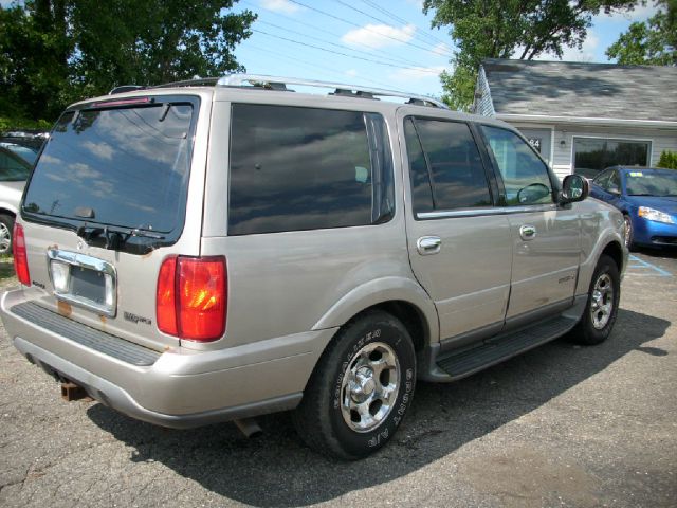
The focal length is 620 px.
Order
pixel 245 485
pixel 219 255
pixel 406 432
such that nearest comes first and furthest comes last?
pixel 219 255 < pixel 245 485 < pixel 406 432

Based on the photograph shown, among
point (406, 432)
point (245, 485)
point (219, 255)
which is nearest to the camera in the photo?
point (219, 255)

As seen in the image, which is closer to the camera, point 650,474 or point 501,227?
point 650,474

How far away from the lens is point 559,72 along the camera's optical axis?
21938mm

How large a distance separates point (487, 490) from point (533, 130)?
16.8m

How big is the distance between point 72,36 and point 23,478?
57.0 ft

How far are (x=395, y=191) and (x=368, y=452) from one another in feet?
4.64

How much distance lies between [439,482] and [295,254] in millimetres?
1380

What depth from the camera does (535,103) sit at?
1852cm

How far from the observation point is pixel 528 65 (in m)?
22.3

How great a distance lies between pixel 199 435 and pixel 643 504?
2347mm

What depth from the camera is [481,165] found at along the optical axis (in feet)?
13.5

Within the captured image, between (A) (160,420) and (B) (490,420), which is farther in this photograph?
(B) (490,420)

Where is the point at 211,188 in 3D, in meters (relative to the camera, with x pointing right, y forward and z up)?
(-0.54, 2.63, 0.28)

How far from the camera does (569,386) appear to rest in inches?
177

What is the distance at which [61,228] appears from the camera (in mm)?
3139

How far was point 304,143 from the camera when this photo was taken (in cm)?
302

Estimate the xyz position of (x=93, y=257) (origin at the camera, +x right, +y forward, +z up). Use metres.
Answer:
(-1.16, 2.94, -0.02)

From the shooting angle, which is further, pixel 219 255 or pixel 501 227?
pixel 501 227

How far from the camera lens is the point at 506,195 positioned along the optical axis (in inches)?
166

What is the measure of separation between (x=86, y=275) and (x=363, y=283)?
1360mm

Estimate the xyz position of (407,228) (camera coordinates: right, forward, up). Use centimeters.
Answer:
(38, 340, 14)

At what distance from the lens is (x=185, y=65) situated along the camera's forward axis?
25094mm
